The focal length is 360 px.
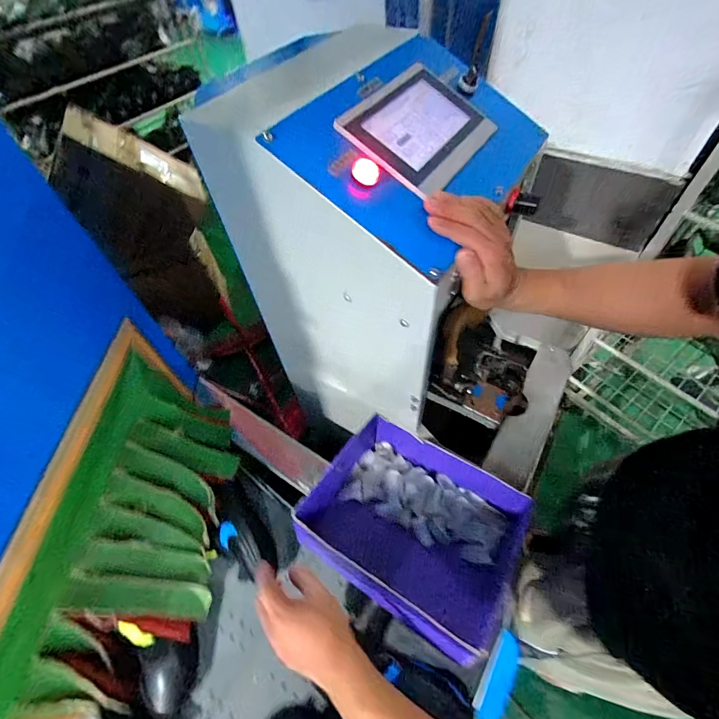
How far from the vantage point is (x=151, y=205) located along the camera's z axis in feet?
5.053

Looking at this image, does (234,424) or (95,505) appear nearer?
(95,505)

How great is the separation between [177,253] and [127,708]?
1.620 m

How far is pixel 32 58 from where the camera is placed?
5.607 feet

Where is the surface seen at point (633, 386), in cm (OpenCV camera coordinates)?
(103.1, 10.0, 137.4)

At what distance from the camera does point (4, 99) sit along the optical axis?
1529 mm

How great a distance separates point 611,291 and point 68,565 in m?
0.836

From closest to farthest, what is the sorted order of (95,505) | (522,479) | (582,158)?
(95,505) → (522,479) → (582,158)

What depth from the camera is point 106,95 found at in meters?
1.876

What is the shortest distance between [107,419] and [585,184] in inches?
48.20

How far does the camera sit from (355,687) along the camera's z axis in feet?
1.200

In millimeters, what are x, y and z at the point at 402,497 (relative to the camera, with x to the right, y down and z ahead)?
(84, 268, 709)

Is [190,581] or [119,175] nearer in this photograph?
[190,581]

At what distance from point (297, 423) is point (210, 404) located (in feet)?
2.591

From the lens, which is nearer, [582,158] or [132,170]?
[582,158]

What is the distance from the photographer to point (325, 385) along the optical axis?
0.798 metres

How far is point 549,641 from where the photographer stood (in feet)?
1.921

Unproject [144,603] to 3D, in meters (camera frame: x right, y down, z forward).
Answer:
(-0.338, 0.384, 0.573)

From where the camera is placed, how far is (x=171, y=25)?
1.934 metres

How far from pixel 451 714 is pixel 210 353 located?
169.9 cm

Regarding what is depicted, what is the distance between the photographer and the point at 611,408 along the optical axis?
53.55 inches

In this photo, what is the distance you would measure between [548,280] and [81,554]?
0.777 metres

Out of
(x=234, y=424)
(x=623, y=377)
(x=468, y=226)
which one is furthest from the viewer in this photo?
(x=623, y=377)
